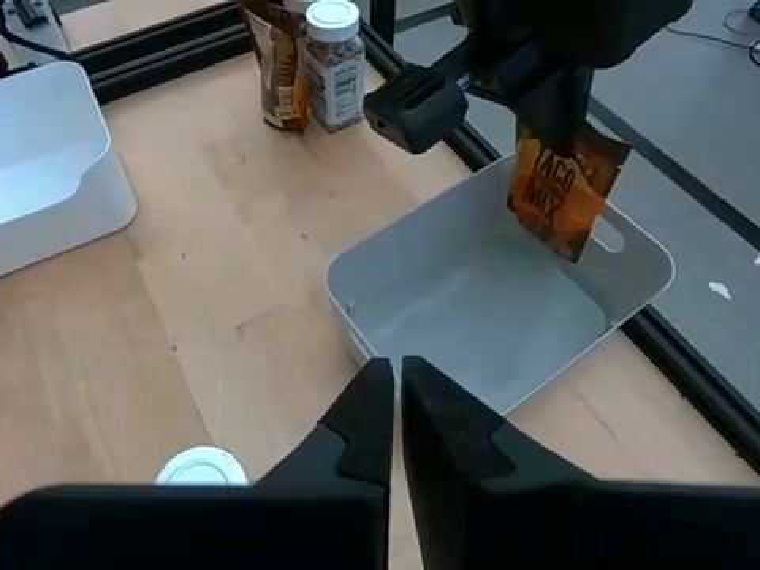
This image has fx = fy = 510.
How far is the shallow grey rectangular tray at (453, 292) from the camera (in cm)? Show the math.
Real size ~ 15.2 cm
Opposite edges: (434, 200), (560, 371)
Size in the image = sqrt((560 - 434)**2 + (371 - 200)**2) = 212 px
Depth = focal length * real size / size in the image = 510 * 15.2 / 212 = 36.6 cm
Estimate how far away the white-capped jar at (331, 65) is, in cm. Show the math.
Real size ~ 5.1 cm
Opposite edges: (306, 65), (363, 65)
Size in the image = 363 - 306 = 57 px
Depth = focal length * real size / size in the image = 510 * 5.1 / 57 = 45.6 cm
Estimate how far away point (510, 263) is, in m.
0.412
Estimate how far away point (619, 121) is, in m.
1.689
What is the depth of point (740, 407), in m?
0.331
